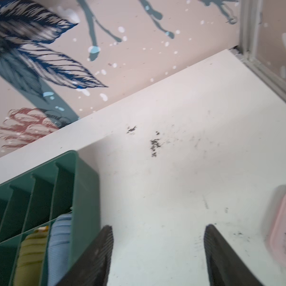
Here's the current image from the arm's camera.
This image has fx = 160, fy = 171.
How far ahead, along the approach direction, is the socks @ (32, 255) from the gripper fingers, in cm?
Something like 9cm.
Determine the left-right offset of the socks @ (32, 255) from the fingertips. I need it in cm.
Roughly 20cm to the left.
